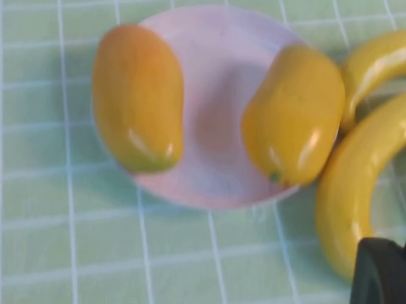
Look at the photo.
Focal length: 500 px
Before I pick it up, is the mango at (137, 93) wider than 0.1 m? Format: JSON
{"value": false}
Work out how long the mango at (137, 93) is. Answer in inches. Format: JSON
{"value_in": 4.1}
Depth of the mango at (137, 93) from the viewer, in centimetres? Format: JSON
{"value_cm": 32.8}
